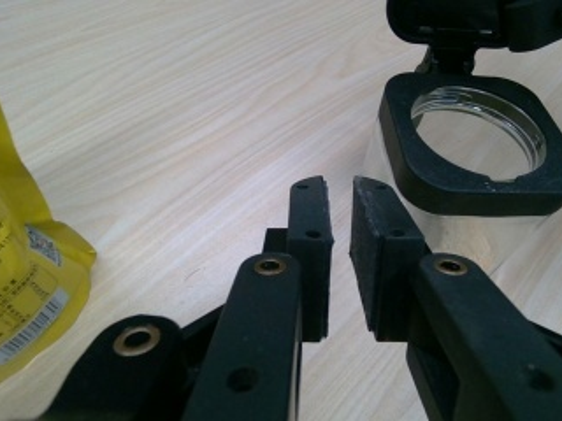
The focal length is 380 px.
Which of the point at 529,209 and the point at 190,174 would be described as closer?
the point at 529,209

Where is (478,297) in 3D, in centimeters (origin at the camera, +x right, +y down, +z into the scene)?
(3.4, 1.5, 6.3)

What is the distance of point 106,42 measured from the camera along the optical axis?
1.081 feet

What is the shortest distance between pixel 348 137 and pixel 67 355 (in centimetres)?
20.6

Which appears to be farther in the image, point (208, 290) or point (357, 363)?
point (208, 290)

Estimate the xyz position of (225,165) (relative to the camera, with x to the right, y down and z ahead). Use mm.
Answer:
(-35, -29, 250)

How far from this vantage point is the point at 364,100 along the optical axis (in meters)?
0.29

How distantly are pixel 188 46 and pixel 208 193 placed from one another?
0.16 meters

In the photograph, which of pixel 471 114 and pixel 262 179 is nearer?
pixel 471 114

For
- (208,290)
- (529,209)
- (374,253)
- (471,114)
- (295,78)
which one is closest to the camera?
(374,253)

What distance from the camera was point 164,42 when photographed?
1.092 ft

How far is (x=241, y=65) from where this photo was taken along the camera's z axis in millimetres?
317

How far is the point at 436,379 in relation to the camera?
0.223 feet

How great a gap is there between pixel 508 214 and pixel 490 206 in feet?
0.04

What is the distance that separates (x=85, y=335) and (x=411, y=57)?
1.064 ft

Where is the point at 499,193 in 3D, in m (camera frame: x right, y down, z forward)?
(0.080, -0.006, 0.132)

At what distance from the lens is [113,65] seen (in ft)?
1.02

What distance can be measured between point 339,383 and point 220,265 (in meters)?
0.08

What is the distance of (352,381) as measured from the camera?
0.563 feet

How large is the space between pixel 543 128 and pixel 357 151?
0.12 meters

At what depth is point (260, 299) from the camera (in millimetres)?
67

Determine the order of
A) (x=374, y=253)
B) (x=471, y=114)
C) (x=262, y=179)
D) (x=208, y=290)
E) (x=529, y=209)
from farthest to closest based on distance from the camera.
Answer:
(x=262, y=179) > (x=208, y=290) > (x=471, y=114) > (x=529, y=209) > (x=374, y=253)

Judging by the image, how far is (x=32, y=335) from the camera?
6.54 inches
